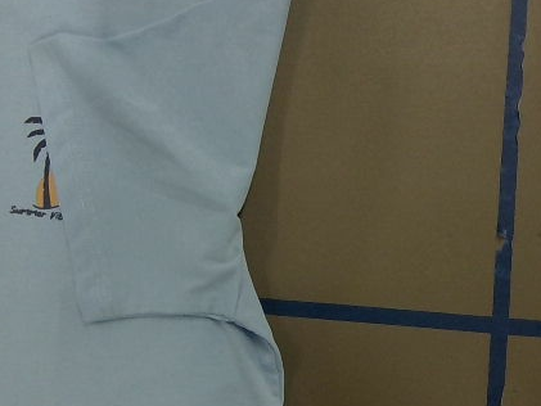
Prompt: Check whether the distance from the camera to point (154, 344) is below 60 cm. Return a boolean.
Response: true

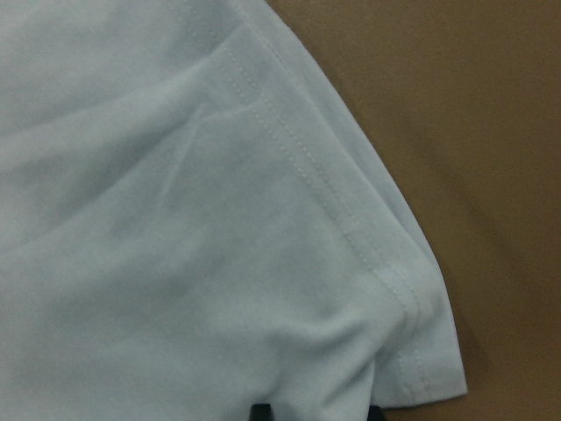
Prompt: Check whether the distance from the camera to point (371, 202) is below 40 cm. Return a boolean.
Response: true

